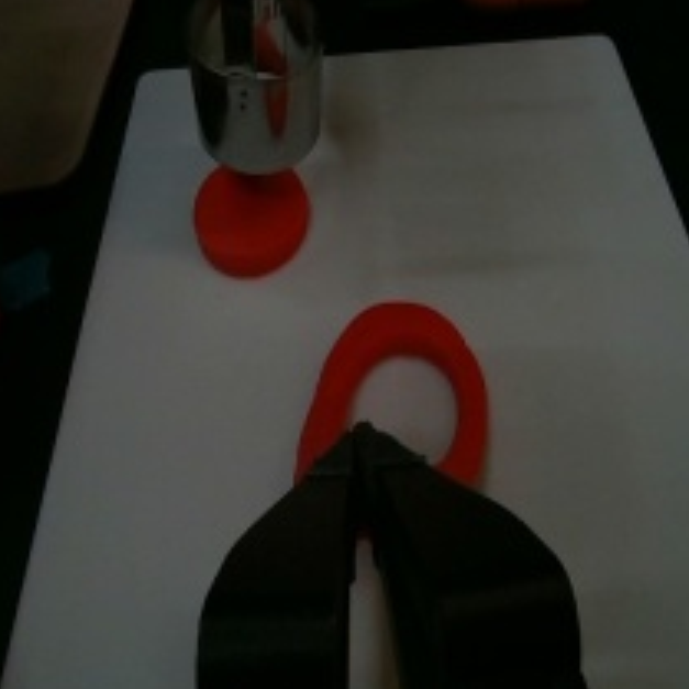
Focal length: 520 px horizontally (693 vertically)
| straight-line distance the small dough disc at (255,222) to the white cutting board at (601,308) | 0.15 metres. |
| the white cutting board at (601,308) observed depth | 0.21 metres. |
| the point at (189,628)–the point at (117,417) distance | 0.07 metres. |
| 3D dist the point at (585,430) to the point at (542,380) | 0.02 metres. |
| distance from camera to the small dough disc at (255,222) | 0.23 metres. |
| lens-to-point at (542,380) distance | 0.20 metres. |
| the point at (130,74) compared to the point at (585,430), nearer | The point at (585,430). |
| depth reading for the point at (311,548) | 0.08 metres. |
